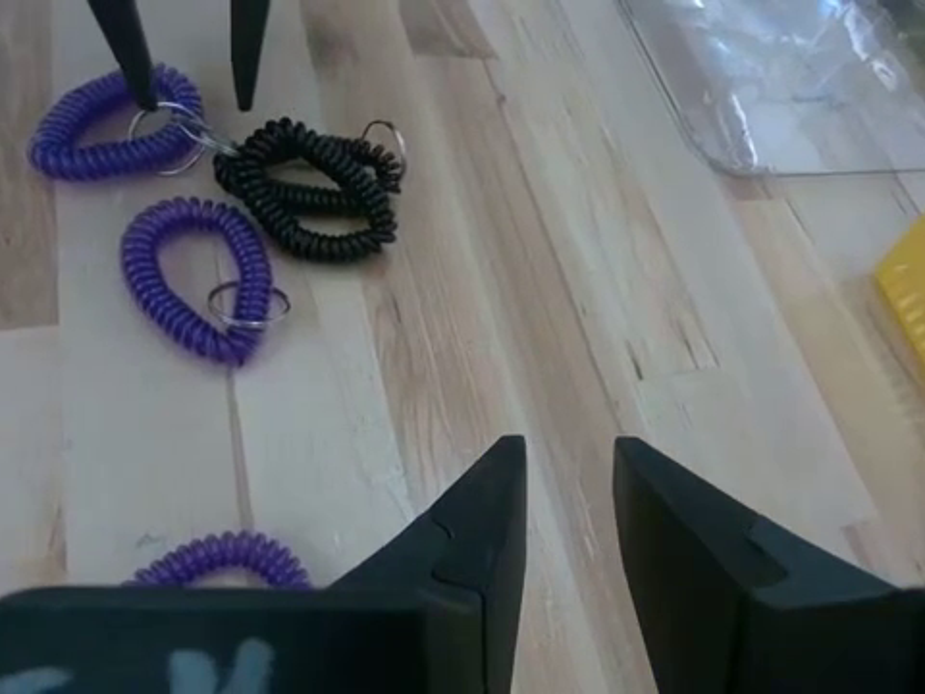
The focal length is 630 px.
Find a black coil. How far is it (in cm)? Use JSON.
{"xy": [357, 162], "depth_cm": 21.1}
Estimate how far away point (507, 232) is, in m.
0.243
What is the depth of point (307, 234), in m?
0.206
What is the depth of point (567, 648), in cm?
18.3
